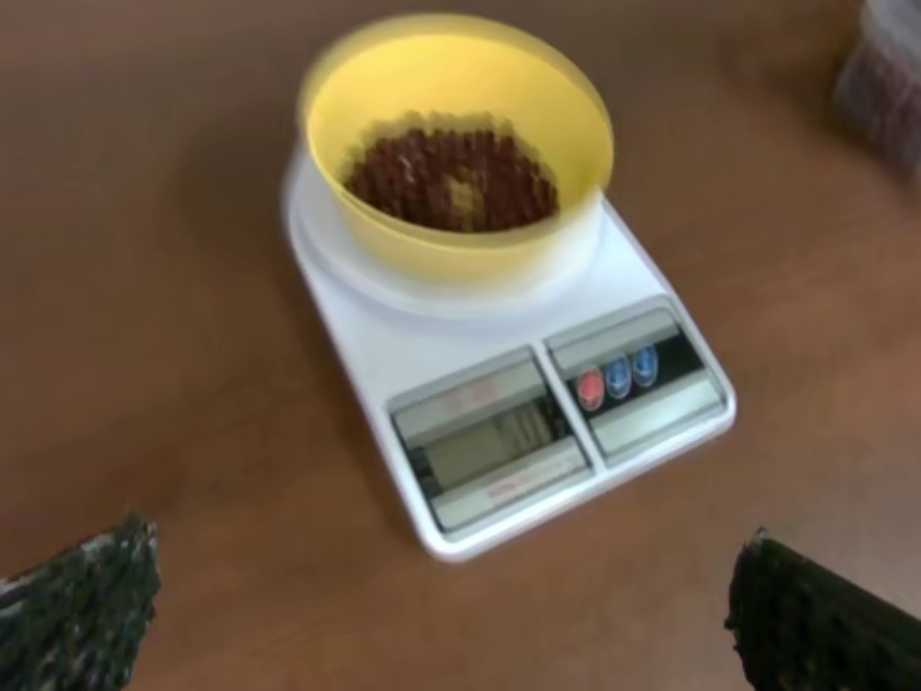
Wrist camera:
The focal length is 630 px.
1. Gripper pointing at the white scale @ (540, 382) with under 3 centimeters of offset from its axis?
No
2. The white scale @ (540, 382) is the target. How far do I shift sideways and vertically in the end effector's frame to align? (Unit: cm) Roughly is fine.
Right: 4 centimeters and down: 6 centimeters
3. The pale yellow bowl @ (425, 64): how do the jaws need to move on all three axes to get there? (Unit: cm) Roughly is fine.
Left: 1 centimeter, up: 6 centimeters and forward: 23 centimeters
